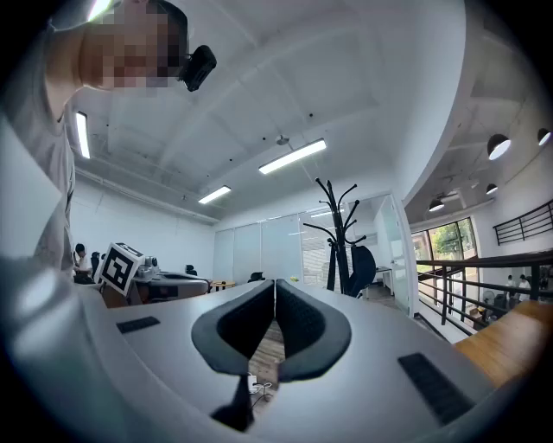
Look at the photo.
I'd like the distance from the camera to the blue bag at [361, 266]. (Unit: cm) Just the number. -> 54.4
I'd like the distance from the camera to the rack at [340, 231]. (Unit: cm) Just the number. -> 65.5
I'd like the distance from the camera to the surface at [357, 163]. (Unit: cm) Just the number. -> 257.6
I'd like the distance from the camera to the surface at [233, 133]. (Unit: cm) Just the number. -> 241.9
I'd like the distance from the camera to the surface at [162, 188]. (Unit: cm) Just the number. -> 333.9
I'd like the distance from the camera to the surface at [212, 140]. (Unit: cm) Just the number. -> 249.6
